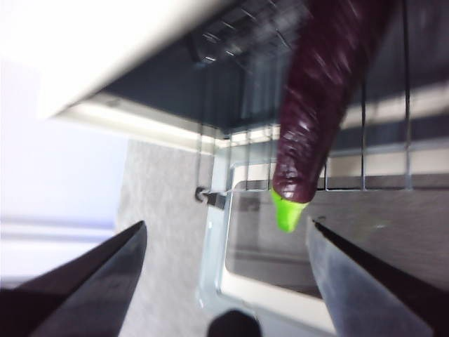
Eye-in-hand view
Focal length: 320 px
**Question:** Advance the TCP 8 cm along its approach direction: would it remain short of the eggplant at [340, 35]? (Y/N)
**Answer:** N.

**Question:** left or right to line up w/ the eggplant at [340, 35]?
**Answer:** right

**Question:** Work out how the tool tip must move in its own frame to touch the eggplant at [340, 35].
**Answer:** Right by 5.5 cm / up by 7.7 cm / forward by 5.5 cm.

